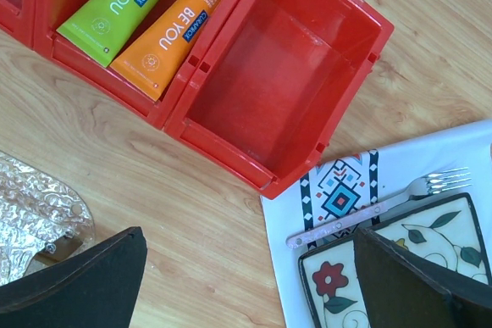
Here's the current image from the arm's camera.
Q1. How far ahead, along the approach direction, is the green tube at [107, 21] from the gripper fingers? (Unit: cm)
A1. 21.1

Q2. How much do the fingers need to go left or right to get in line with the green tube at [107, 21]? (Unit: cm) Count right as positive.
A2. -11.2

